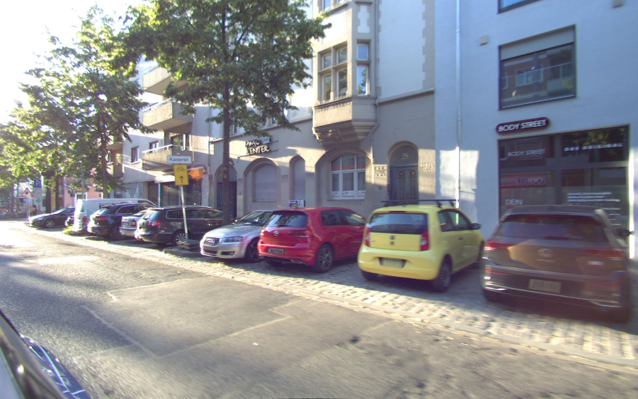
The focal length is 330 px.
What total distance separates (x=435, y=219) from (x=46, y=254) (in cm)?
1227

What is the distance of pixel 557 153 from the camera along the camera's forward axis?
31.3 ft

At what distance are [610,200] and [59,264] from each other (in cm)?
1482

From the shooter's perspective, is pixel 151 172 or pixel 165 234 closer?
pixel 165 234

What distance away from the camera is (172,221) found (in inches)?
465

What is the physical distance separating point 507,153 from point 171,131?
2225 centimetres

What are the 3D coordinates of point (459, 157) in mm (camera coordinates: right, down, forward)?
(4863, -1342, 11114)

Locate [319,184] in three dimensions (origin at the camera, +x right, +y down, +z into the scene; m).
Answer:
(0.24, -0.62, 15.41)

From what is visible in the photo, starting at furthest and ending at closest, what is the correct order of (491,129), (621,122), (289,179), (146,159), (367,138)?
(146,159) > (289,179) > (367,138) > (491,129) > (621,122)

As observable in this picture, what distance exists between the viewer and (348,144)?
46.1ft

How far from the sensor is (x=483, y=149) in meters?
10.7

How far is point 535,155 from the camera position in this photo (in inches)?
386

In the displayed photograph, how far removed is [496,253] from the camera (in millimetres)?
4578

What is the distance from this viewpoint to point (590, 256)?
155 inches

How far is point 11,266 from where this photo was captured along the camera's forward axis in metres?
8.62

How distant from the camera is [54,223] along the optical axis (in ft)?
78.1

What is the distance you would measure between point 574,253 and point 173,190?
2410 cm

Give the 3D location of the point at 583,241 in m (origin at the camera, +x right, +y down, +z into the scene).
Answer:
(3.25, 0.50, 4.01)

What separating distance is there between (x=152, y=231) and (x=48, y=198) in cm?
2355

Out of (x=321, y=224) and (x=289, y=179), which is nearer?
(x=321, y=224)

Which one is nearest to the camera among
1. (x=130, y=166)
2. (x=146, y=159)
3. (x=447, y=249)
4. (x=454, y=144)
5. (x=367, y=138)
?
(x=447, y=249)

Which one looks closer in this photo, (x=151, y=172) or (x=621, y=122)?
(x=621, y=122)

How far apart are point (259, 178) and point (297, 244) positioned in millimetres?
12067
